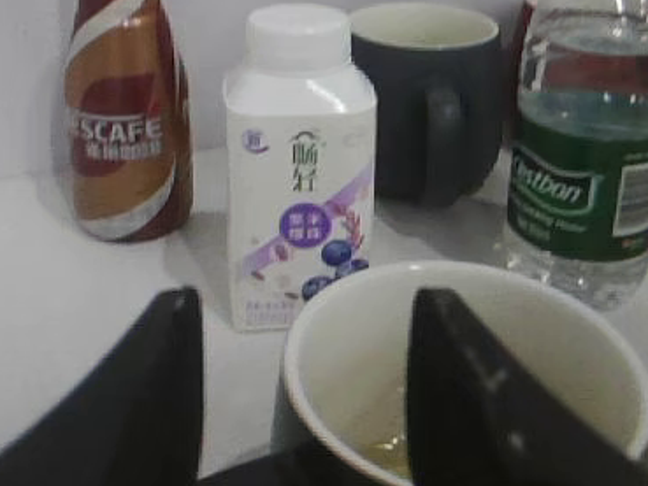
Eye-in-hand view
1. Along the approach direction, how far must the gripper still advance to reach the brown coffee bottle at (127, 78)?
About 25cm.
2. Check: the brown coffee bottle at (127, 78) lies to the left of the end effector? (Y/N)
Y.
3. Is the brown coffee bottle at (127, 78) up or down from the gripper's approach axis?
Down.
